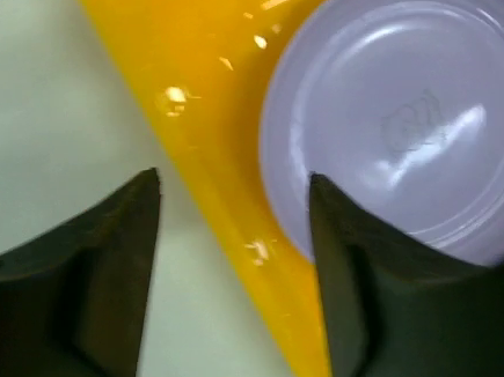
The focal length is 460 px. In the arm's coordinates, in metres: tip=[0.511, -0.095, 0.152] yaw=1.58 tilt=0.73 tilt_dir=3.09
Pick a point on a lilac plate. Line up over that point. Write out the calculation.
Lilac plate: pixel (428, 90)
Going straight down, the gripper lands at: (234, 124)
Gap right in the image ≈ 0.112 m
Gap up in the image ≈ 0.021 m
Image right, in the arm's axes = (cos(yaw), sin(yaw)) = (cos(1.58), sin(1.58)) = (-0.009, 1.000)
Image up, in the arm's axes = (-sin(yaw), cos(yaw)) = (-1.000, -0.009)
Move = gap right · image right + gap up · image up = 0.112 · (-0.009, 1.000) + 0.021 · (-1.000, -0.009) = (-0.022, 0.112) m
Target = tip + move = (0.511, -0.095) + (-0.022, 0.112) = (0.489, 0.017) m
Length of the move = √((-0.022)² + 0.112²) = 0.114 m
Lined up before moving (within 0.02 m)? 0.114 ≥ 0.02, so no
